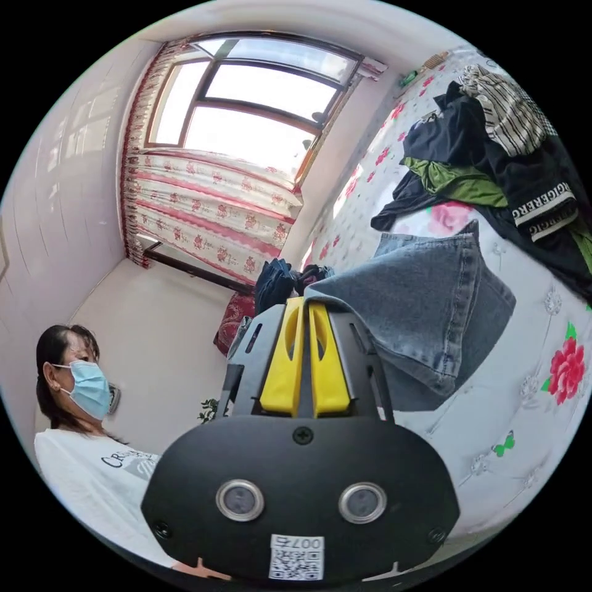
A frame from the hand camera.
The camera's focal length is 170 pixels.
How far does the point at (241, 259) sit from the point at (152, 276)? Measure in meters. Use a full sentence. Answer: Measured in 3D, the distance from the point at (152, 276) to the point at (241, 259) is 1.44 m.
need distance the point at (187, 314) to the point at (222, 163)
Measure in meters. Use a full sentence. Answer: The distance separating the point at (187, 314) and the point at (222, 163) is roughly 1.69 m.
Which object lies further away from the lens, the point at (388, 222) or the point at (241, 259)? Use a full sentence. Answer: Of the point at (388, 222) and the point at (241, 259), the one with the larger depth is the point at (241, 259).
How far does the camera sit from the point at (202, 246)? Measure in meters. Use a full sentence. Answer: The distance from the camera to the point at (202, 246) is 1.65 m.
